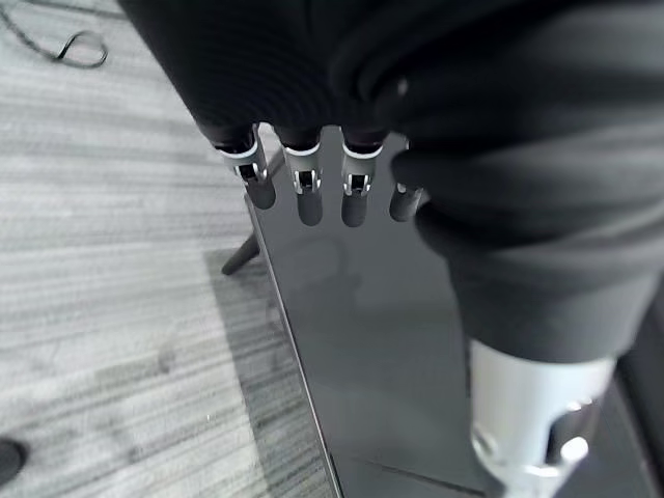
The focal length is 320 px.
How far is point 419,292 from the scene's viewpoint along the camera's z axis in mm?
294

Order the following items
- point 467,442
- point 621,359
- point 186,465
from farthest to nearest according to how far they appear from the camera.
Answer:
point 186,465 → point 467,442 → point 621,359

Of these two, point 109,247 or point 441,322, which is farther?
point 109,247

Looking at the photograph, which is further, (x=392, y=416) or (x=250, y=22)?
(x=392, y=416)

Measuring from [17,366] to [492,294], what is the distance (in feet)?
2.10

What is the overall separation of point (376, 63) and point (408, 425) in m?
0.34

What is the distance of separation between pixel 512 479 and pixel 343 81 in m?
0.10

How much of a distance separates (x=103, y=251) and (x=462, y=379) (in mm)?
593

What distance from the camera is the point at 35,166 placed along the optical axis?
0.54m

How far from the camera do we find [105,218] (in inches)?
22.53

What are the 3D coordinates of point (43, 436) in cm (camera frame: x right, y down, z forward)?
(-41.9, 23.8, 45.5)

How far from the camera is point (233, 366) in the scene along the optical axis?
0.63 metres

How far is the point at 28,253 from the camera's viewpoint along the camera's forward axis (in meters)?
0.50

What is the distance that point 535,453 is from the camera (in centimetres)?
7.5

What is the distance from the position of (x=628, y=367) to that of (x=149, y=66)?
906 millimetres

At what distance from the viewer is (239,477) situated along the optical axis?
59.4 centimetres

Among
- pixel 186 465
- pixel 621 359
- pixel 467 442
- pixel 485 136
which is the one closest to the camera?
pixel 485 136

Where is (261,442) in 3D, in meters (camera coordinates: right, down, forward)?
(-0.149, 0.339, 0.631)

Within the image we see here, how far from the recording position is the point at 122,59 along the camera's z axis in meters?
0.66

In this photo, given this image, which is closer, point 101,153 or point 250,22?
point 250,22

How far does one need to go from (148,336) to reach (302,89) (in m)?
0.60

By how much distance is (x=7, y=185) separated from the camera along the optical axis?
0.51 metres

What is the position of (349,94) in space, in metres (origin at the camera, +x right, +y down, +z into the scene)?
(0.002, -0.038, 0.072)
